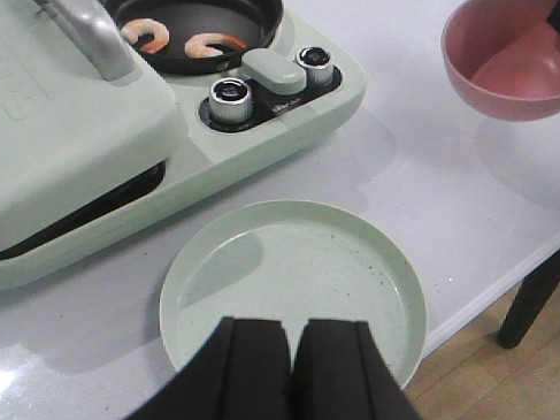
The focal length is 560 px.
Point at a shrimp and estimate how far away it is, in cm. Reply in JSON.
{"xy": [135, 29], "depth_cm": 50.1}
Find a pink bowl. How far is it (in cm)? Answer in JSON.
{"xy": [515, 69], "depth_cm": 51.7}
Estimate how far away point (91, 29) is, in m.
0.35
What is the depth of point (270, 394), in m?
0.09
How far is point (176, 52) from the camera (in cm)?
49.9
